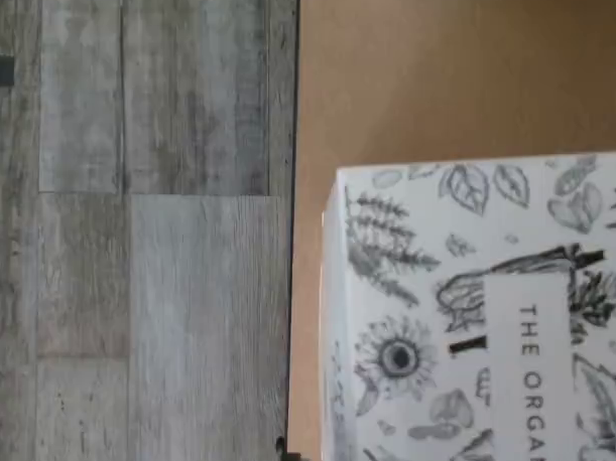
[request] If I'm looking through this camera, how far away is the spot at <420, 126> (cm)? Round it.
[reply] 29
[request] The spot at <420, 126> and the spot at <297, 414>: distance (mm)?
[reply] 151
